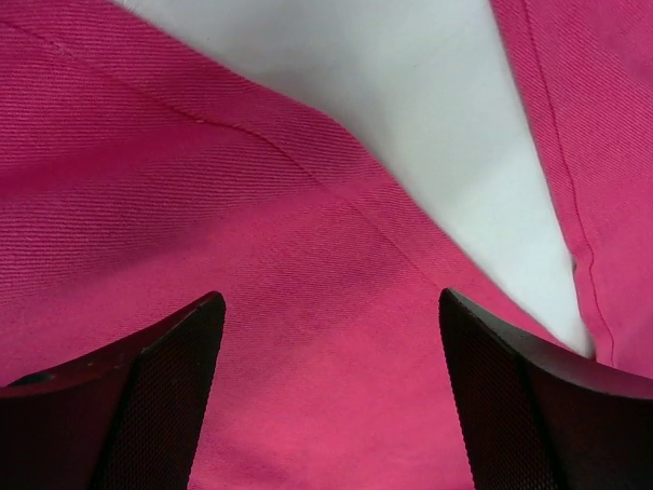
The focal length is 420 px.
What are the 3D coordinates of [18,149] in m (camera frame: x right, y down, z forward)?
(-0.101, -0.031, 0.139)

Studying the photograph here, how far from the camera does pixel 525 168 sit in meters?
0.22

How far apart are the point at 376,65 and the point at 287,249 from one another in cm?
8.8

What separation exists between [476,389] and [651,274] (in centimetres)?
29.5

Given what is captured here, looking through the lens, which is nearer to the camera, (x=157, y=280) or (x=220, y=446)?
(x=157, y=280)

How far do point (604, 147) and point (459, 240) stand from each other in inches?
3.74

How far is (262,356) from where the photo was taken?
0.742ft

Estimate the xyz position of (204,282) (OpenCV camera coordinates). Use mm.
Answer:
(-55, 17, 191)

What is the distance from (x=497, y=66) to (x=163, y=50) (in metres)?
0.14

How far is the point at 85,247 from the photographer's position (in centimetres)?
16.2

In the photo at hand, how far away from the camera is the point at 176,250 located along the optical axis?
0.18 meters

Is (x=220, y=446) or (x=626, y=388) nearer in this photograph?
(x=626, y=388)

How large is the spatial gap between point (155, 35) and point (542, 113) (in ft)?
0.57

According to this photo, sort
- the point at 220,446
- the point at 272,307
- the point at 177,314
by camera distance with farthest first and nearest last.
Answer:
the point at 220,446 > the point at 272,307 > the point at 177,314

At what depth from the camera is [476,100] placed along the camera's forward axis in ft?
0.62

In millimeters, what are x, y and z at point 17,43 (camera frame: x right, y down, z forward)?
(-91, -59, 125)

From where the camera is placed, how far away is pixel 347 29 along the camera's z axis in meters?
0.15

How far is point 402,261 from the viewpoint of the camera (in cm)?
22.4

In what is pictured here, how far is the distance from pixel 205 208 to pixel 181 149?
26mm

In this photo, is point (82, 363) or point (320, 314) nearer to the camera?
point (82, 363)

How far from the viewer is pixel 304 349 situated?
234 mm

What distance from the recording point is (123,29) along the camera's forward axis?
0.13 metres

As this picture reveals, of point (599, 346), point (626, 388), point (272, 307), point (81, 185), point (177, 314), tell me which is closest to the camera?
point (626, 388)
